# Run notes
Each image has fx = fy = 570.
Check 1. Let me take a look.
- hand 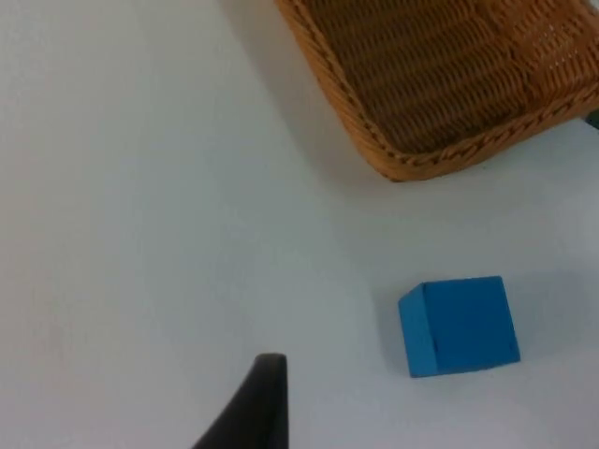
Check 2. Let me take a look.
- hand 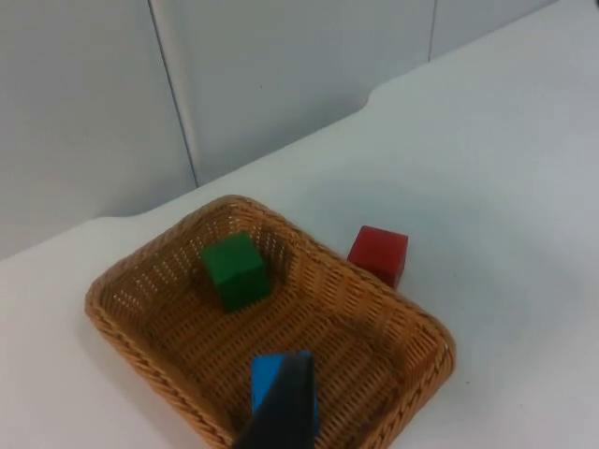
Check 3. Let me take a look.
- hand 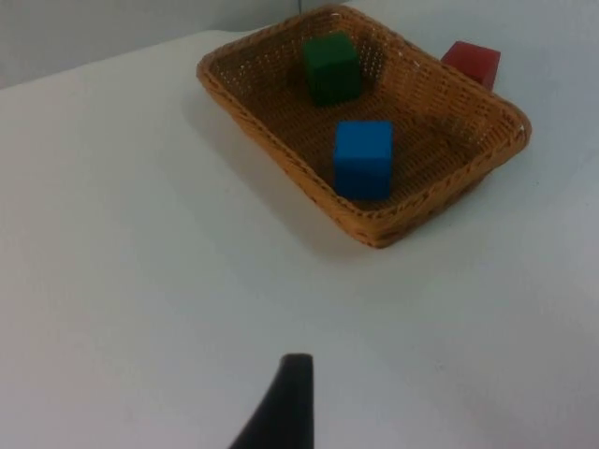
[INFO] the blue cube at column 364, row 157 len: 70 mm
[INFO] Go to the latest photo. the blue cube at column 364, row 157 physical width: 48 mm
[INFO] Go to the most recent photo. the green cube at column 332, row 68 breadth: 56 mm
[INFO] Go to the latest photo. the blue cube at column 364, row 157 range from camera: 479 mm
